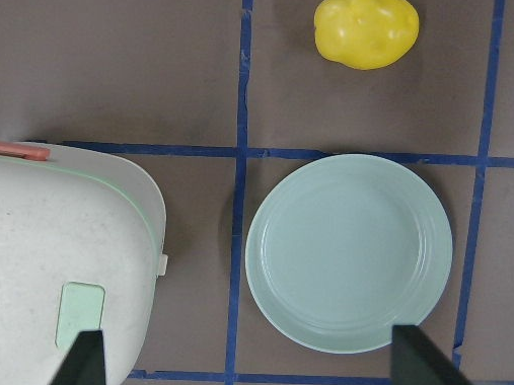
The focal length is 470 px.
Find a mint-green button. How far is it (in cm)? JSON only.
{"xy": [82, 299], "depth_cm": 28.8}
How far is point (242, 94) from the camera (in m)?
0.454
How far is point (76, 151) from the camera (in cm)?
40.5
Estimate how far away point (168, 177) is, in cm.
46.5
